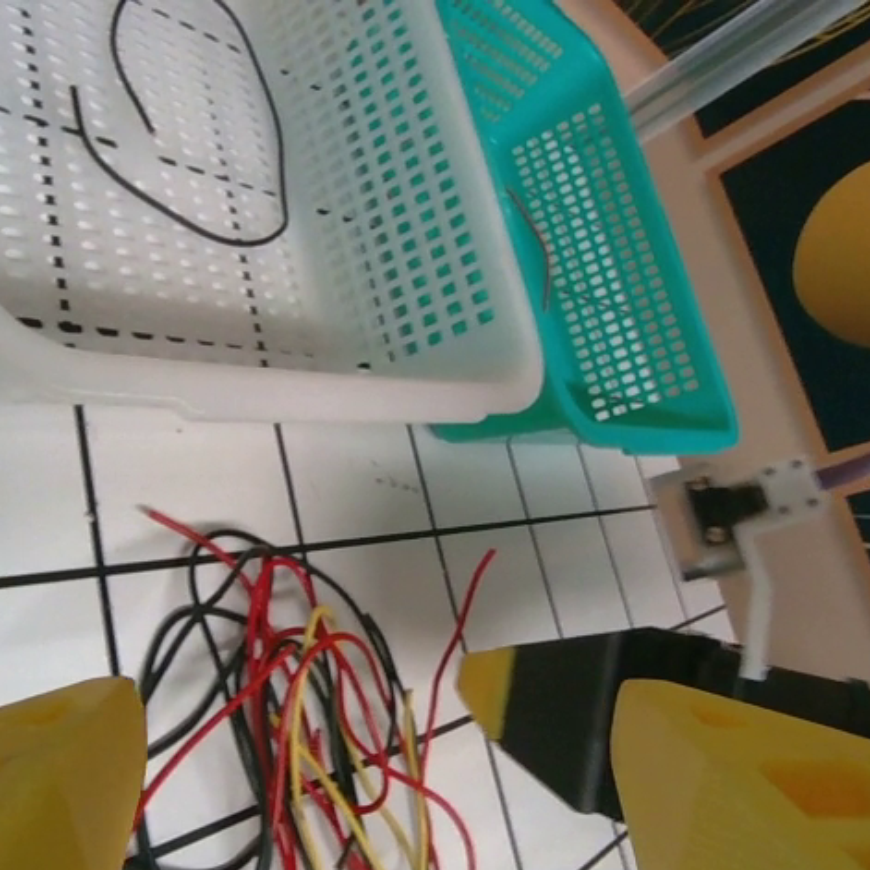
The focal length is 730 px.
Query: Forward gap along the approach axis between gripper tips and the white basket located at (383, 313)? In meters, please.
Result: 0.302
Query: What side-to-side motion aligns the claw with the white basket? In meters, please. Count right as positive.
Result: 0.006
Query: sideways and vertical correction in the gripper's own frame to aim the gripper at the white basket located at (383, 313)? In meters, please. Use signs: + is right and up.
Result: (0.006, -0.034)
